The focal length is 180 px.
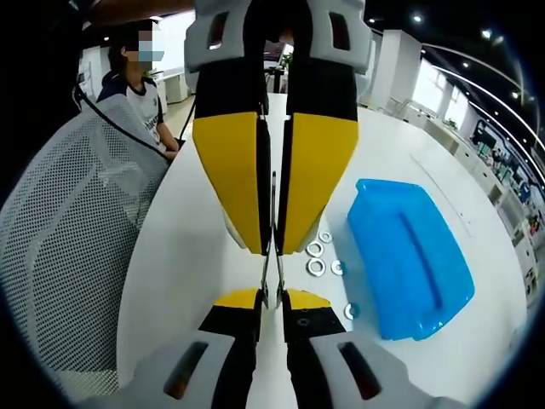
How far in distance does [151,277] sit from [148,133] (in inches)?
8.64

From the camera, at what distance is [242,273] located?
153 mm

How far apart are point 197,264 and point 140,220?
4.81 inches

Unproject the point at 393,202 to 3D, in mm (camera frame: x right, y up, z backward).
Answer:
(158, 8, -201)

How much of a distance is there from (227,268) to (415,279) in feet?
0.679

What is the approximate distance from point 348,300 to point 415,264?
0.356 feet

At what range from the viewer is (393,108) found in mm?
2636

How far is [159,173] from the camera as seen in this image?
24.0 cm

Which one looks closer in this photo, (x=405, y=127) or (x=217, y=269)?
(x=217, y=269)

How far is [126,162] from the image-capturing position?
0.176 m

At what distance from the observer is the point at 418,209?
0.189 meters

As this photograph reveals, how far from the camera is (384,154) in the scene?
0.357 m

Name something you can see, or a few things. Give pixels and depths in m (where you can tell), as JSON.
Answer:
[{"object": "white table", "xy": [183, 256], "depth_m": 0.156}, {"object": "blue container", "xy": [409, 256], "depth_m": 0.170}, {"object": "slim steel tweezers", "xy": [265, 290]}]

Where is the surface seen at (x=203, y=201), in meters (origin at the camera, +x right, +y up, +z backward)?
(-0.086, 0.008, -0.209)

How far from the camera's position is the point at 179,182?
22.9 cm

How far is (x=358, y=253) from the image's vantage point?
6.88 inches

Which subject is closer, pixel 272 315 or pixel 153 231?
pixel 272 315

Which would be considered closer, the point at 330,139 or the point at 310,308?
the point at 330,139
